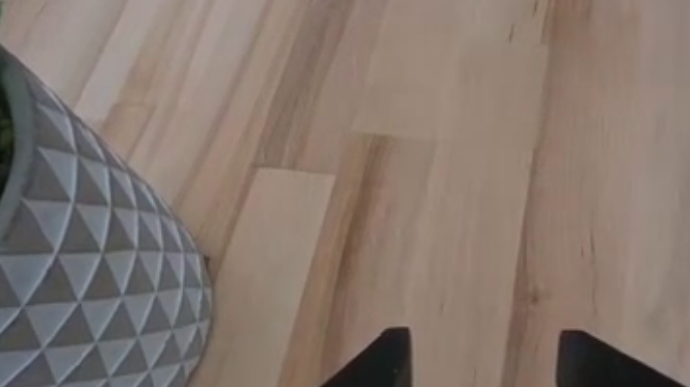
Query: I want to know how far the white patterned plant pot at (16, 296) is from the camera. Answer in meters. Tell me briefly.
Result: Around 0.187 m.
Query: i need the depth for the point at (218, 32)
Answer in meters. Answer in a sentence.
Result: The point at (218, 32) sits about 0.384 m away.
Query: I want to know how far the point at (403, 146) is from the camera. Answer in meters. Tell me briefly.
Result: 0.314 m or so.
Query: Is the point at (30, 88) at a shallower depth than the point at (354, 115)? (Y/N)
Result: Y
